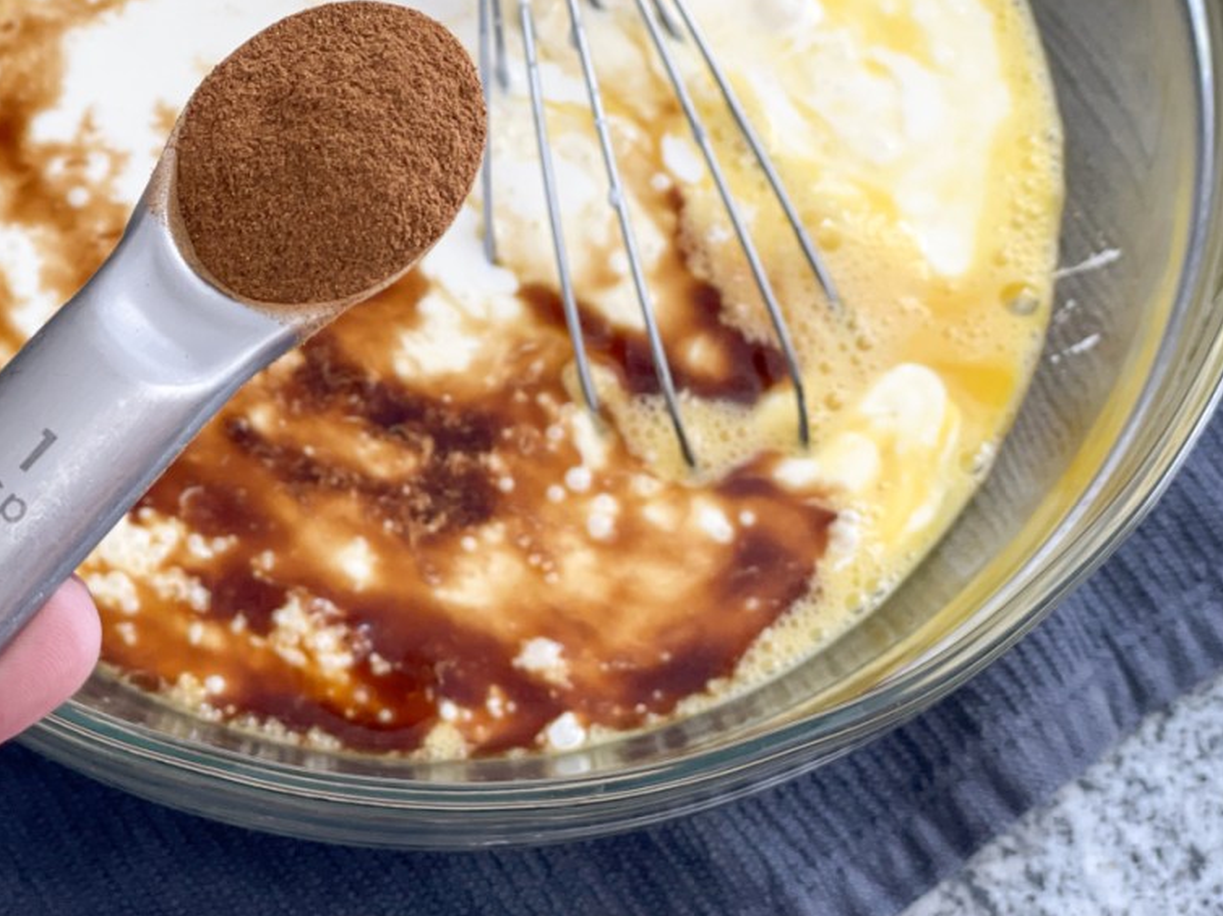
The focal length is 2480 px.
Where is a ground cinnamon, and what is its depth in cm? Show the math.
Position in the image: (330, 154)
Edges: (200, 265), (456, 41)
Apparent size = √((456 - 200)² + (265 - 41)²) = 340 px
True size ≈ 2.9 cm
Depth = focal length · true size / apparent size = 2480 · 2.9 / 340 = 21.2 cm
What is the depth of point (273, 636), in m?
0.254
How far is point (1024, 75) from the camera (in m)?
0.278
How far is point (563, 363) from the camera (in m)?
0.264
